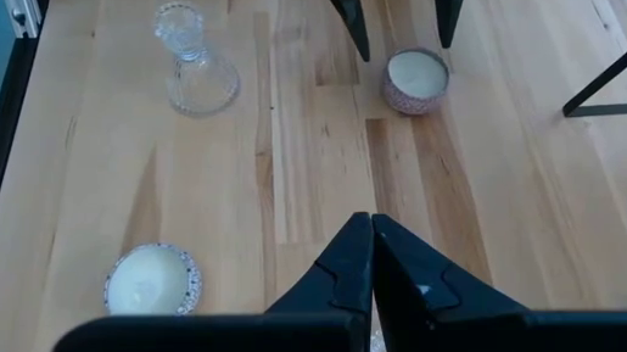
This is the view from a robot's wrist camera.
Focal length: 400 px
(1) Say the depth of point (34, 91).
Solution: roughly 38.1 cm
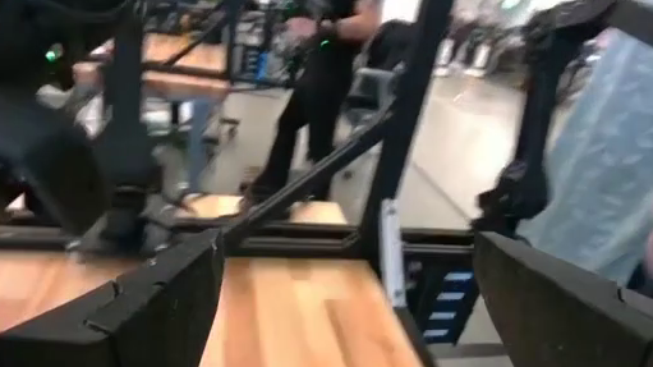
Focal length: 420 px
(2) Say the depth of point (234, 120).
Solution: roughly 358.5 cm
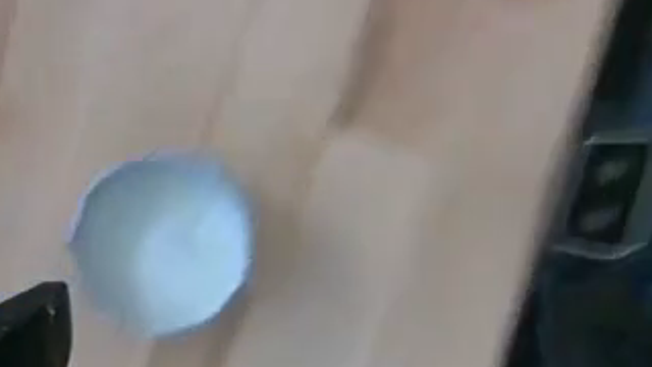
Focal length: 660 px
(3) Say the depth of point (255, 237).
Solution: roughly 25.0 cm
